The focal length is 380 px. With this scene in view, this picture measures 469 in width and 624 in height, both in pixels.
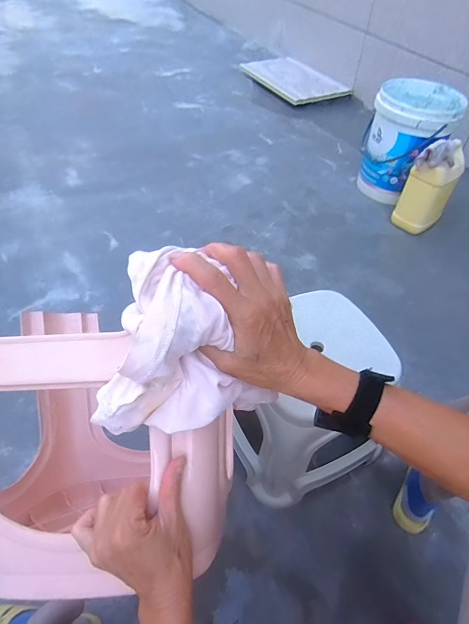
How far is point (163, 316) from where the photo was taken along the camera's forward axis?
0.911 ft

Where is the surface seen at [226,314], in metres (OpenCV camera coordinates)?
(-0.006, 0.002, 0.298)

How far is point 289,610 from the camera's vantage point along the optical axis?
0.656 m

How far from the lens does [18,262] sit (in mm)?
1194

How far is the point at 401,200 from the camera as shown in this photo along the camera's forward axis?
1.312 m

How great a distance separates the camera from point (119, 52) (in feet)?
7.844

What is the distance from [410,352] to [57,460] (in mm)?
888

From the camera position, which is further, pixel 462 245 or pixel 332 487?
pixel 462 245

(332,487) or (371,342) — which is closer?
(371,342)

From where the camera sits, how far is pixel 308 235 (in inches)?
53.13

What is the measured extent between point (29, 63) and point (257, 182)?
5.198 feet

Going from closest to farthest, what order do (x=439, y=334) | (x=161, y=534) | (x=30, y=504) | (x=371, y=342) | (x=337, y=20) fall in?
(x=161, y=534) < (x=30, y=504) < (x=371, y=342) < (x=439, y=334) < (x=337, y=20)

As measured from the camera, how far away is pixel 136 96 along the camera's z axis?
201.9 cm

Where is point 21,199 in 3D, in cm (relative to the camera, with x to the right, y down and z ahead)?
(-75.5, -39.5, 140.4)

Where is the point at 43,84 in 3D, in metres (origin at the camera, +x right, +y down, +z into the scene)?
(-0.965, -1.149, 2.044)

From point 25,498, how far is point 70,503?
6.6 cm

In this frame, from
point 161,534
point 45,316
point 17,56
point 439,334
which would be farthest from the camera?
point 17,56

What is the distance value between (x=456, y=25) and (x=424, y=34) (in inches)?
6.05

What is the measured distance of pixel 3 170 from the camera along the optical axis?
1530 mm

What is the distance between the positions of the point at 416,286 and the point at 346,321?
56.8cm

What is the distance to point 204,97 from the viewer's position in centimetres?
204.5

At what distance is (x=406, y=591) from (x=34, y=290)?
1.161 metres
